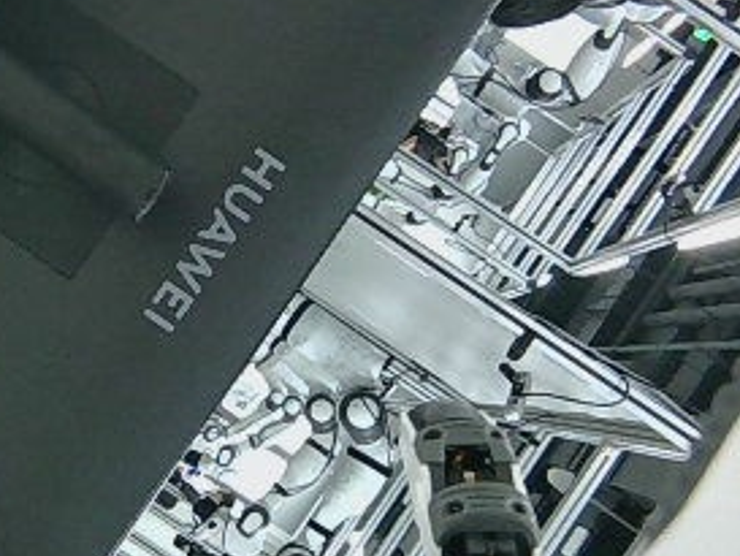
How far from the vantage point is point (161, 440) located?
2.078 feet

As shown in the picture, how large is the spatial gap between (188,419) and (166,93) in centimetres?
16.9

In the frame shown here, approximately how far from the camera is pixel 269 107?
0.650 m

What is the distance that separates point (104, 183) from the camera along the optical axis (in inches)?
23.02

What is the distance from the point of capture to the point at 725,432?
92 millimetres

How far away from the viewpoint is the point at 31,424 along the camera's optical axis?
2.084 ft

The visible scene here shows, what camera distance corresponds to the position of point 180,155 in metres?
0.648

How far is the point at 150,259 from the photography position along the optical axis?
0.643 meters

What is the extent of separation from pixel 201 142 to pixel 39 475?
19.2cm

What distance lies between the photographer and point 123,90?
65.3cm

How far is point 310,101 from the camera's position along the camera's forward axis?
65.0 cm

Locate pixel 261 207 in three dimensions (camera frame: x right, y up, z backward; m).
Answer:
(-0.056, 0.036, -0.645)

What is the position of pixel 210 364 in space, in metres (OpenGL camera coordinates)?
(-0.082, -0.044, -0.637)

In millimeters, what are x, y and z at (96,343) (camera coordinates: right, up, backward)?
(-141, -33, -639)
